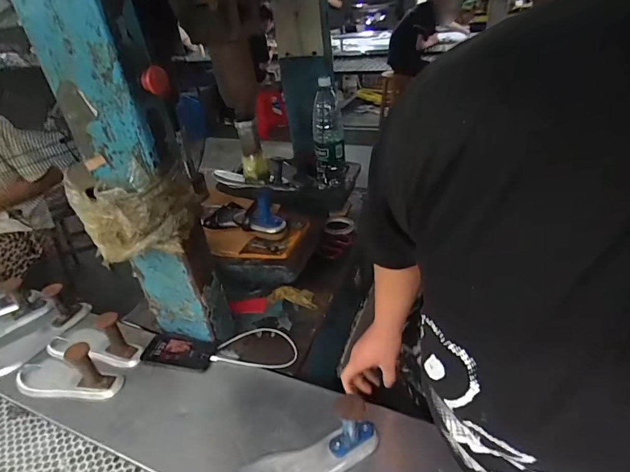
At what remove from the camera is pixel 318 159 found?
1188 mm

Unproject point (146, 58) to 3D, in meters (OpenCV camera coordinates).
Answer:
(-0.247, -0.260, 0.593)

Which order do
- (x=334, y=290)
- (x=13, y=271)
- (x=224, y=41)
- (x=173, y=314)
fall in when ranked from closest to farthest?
(x=224, y=41) → (x=173, y=314) → (x=334, y=290) → (x=13, y=271)

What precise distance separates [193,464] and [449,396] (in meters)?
0.518

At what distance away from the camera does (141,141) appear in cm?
60.9

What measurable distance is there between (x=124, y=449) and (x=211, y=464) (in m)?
0.164

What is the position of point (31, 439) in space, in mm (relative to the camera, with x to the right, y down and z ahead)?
(-522, 376, 725)

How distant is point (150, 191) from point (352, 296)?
698 mm

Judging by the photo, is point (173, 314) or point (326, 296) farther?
point (326, 296)

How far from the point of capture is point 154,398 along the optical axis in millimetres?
744

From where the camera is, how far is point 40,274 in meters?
2.203

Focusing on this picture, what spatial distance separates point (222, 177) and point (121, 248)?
25.10 inches

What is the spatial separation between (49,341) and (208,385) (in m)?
0.418

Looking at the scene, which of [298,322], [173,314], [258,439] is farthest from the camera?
[298,322]

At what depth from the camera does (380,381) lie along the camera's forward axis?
712 millimetres

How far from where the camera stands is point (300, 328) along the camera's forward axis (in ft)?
3.018

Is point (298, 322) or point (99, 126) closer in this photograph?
point (99, 126)

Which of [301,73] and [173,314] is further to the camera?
[301,73]

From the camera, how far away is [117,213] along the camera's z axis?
0.576 m

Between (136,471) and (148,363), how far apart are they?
20.9 cm

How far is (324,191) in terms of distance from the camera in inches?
47.71

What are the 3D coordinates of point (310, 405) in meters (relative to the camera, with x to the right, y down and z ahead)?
(-0.007, 0.302, 0.695)

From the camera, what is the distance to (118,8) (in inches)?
20.92
